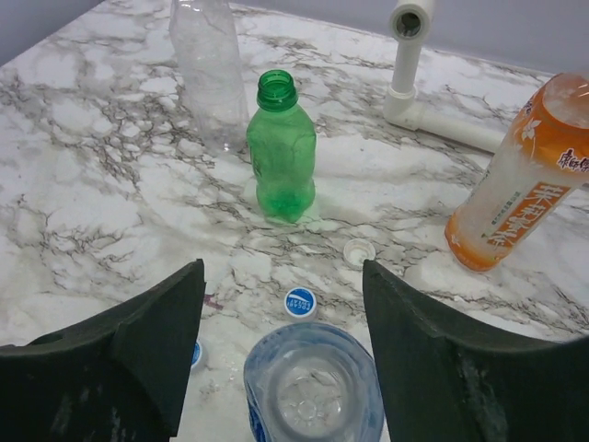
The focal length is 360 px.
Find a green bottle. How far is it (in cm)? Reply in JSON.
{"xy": [281, 129], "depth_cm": 28.5}
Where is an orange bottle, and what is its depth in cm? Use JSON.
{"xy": [540, 161], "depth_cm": 22.5}
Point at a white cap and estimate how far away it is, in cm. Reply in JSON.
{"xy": [299, 299], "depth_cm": 32.2}
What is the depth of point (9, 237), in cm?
38.6
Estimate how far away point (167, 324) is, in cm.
10.9
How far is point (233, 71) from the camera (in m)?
0.364
